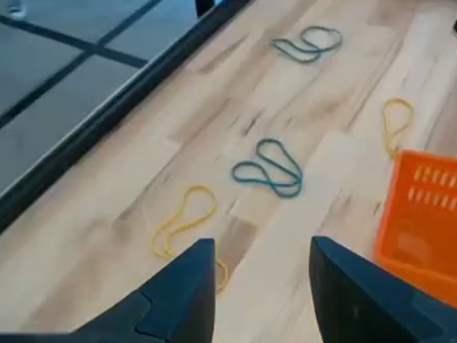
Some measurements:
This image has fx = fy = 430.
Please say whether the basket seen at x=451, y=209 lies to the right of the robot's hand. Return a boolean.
True
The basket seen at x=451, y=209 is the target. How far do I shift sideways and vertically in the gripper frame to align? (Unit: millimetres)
Right: 185 millimetres / down: 93 millimetres
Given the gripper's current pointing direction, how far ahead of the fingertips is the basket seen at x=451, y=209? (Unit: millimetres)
246 millimetres
